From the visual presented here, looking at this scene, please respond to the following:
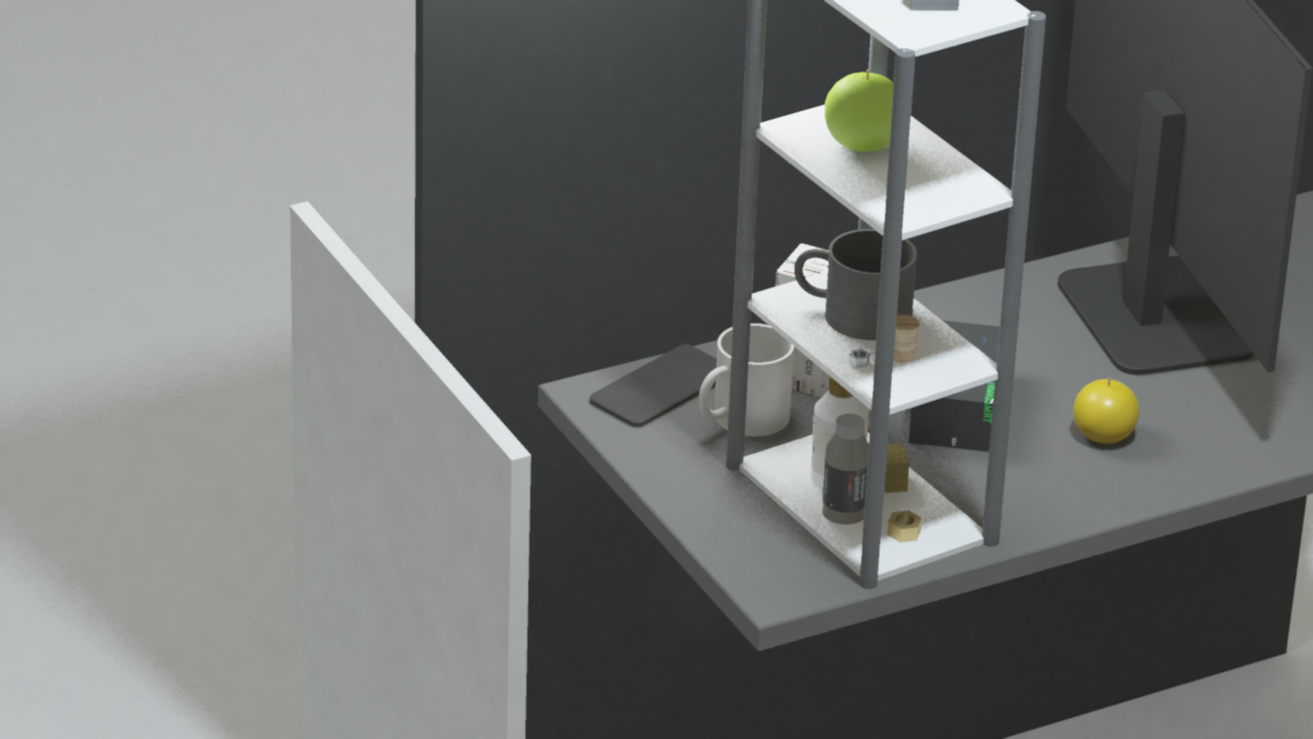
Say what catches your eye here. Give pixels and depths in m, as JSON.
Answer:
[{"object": "monitor", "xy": [1191, 176], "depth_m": 4.879}]

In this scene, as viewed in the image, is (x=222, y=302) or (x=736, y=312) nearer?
(x=736, y=312)

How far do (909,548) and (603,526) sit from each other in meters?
0.855

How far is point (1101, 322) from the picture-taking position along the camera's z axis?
501.4 cm

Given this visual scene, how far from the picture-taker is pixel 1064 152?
547.1cm

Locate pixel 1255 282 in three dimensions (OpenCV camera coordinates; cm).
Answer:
(63.7, -9.2, 474.6)

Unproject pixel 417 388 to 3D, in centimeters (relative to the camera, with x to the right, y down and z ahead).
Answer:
(-23.6, 1.9, 441.2)

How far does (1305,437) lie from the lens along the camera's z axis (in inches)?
190.73

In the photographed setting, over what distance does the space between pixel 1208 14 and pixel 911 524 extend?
647 millimetres

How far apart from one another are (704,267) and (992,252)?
41.3cm

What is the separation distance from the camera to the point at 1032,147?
439.6 centimetres

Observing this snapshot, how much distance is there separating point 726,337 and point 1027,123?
1.852ft

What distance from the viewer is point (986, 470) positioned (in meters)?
4.770

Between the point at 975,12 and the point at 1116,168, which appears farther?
the point at 1116,168

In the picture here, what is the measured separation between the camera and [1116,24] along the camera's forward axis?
5.034 m

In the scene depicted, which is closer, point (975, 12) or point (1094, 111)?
point (975, 12)

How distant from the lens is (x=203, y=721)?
19.426ft

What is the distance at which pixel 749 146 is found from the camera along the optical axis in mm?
4542
